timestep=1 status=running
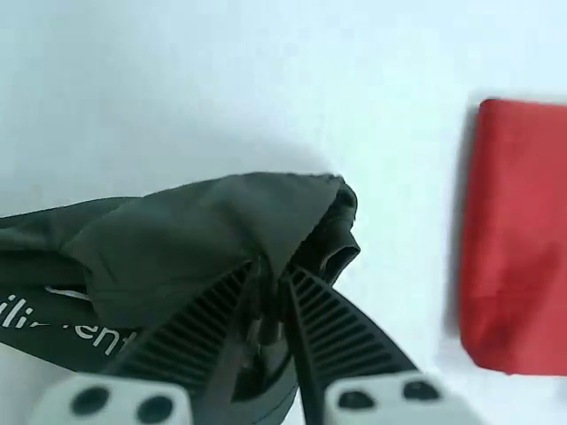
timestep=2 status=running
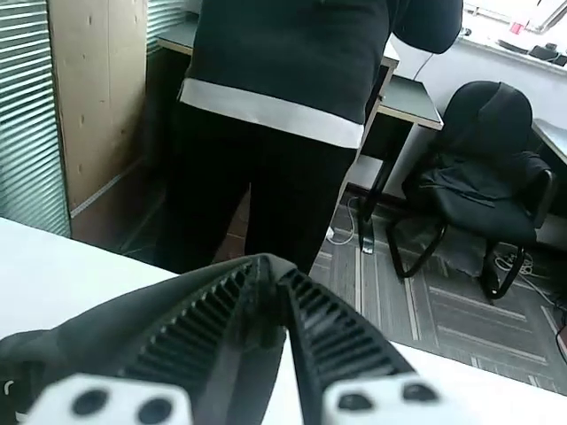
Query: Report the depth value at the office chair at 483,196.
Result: About 184.8 cm
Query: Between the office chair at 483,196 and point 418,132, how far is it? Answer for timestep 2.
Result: About 51.9 cm
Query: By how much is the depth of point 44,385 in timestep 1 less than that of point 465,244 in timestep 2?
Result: 203.8 cm
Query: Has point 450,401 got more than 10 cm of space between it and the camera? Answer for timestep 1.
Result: No
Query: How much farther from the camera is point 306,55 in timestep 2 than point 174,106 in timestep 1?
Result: 53.5 cm
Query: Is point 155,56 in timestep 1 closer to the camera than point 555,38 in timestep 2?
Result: Yes
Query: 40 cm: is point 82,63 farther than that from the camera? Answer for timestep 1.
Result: No
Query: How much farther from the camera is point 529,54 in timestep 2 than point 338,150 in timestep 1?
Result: 179.2 cm
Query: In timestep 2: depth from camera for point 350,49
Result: About 76.3 cm
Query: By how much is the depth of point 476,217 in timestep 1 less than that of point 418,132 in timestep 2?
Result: 195.4 cm
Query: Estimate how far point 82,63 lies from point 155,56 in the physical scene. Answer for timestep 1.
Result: About 4.1 cm
